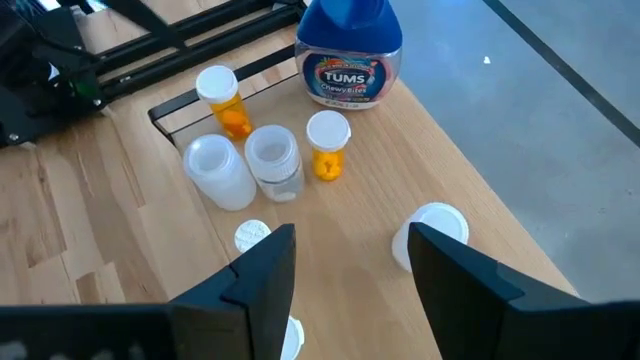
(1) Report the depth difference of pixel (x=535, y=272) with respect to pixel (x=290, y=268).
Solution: Pixel (x=535, y=272) sits deeper in the scene than pixel (x=290, y=268), by 134 mm.
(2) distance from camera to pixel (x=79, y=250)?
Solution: The camera depth at pixel (x=79, y=250) is 380 mm.
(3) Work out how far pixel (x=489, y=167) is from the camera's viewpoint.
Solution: In this image, the depth of pixel (x=489, y=167) is roughly 1349 mm.
